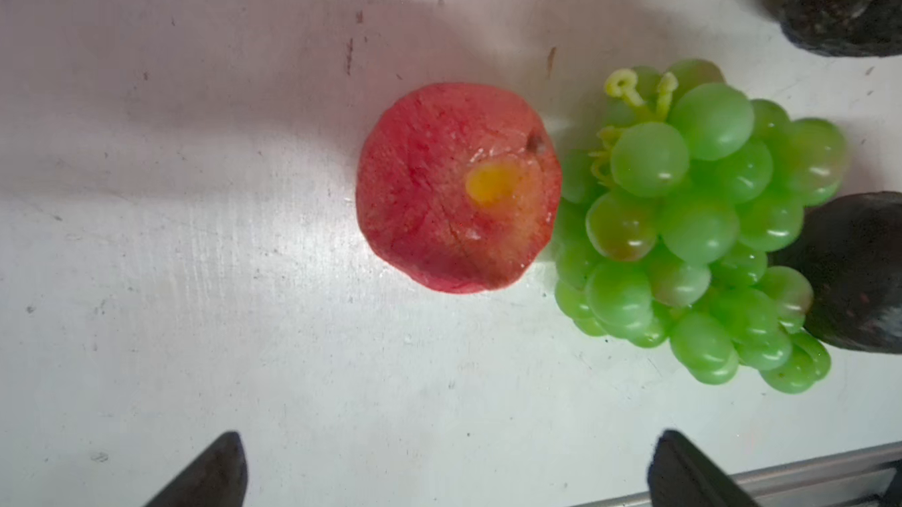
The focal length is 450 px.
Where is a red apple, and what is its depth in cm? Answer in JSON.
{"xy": [456, 172], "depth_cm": 11.1}
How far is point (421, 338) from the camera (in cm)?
18.3
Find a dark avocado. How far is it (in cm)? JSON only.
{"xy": [889, 261], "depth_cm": 15.6}
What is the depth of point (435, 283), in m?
0.124
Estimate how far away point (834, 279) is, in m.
0.164
